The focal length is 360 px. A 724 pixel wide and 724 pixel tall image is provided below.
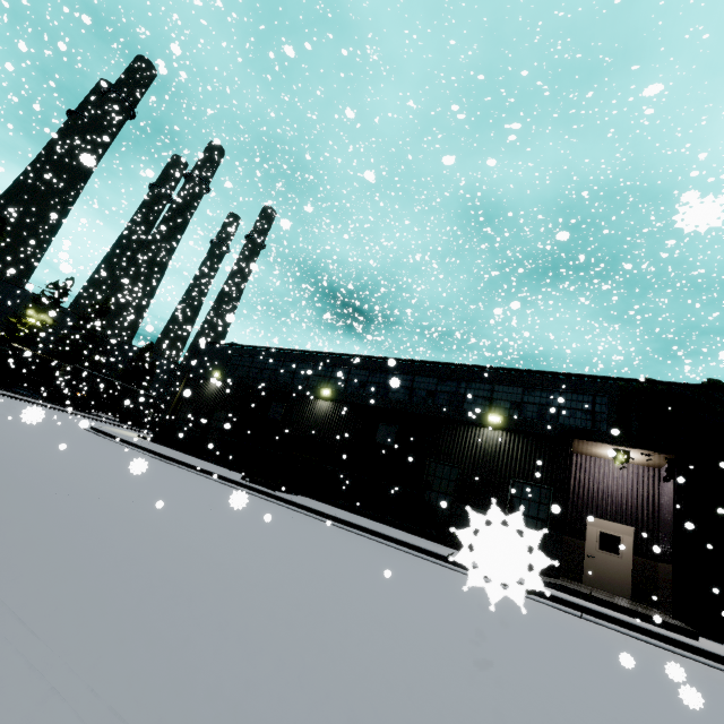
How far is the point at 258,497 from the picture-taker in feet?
45.5

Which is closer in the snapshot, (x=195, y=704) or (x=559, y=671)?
(x=195, y=704)

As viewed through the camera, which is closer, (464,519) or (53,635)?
(53,635)

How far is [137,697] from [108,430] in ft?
84.3

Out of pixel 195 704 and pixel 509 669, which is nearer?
pixel 195 704

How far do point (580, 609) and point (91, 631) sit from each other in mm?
11264

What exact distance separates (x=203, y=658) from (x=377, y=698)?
1293 millimetres

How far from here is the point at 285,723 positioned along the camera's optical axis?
2.11m

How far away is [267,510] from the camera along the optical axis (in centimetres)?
1100

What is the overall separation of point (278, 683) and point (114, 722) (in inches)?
44.3

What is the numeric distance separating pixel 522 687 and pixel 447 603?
2744 millimetres

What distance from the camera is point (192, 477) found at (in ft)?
44.9

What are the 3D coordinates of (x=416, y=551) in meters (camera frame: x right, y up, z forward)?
(1.73, -5.97, 11.41)

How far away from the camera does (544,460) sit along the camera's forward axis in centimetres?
1423

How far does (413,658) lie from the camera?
3.52 meters

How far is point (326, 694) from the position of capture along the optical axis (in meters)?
2.53

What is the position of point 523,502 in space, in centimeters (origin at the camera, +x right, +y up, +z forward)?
(627, -548, 1409)

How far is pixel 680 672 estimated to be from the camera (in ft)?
13.4

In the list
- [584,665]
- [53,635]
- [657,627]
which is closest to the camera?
[53,635]

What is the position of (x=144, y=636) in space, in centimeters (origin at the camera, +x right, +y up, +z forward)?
(-153, -192, 254)

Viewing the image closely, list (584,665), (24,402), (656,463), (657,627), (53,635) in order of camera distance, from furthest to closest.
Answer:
(24,402) → (656,463) → (657,627) → (584,665) → (53,635)

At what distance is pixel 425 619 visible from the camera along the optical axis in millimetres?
4977

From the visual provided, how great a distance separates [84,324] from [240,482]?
5230cm
